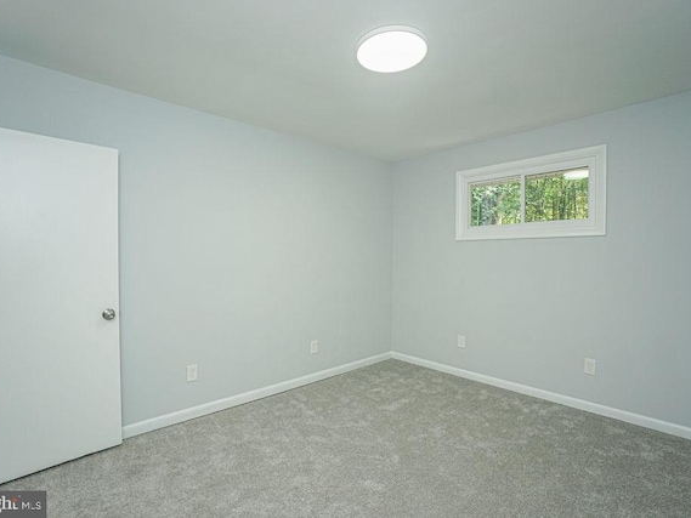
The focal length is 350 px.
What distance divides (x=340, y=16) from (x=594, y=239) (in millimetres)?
2555

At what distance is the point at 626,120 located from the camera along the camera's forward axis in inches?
104

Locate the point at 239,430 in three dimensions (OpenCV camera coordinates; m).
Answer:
(-0.77, 1.25, 2.57)

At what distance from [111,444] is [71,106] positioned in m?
2.19

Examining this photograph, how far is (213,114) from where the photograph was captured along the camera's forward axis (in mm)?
2852

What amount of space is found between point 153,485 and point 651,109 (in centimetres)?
407

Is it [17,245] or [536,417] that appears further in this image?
[536,417]

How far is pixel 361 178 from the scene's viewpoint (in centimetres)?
402

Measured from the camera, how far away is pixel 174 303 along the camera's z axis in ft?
8.84

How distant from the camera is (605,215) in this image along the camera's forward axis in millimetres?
2757

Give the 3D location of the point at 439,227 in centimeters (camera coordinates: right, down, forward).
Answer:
(104, -35, 389)

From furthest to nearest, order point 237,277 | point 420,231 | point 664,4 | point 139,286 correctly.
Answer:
point 420,231 → point 237,277 → point 139,286 → point 664,4

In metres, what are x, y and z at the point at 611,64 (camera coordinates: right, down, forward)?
(1.58, -1.15, 2.06)

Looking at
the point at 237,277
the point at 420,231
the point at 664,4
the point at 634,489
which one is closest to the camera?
the point at 664,4

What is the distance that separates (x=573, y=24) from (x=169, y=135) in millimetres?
2623

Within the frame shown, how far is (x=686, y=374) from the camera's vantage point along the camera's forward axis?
2.42m

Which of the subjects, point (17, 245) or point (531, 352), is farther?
point (531, 352)

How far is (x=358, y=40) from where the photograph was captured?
1.84 m

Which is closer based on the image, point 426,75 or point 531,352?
point 426,75

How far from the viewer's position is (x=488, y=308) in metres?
3.48

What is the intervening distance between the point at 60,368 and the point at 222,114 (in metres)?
2.09

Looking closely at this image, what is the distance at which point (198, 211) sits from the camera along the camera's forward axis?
9.18 feet

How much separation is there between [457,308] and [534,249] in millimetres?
991
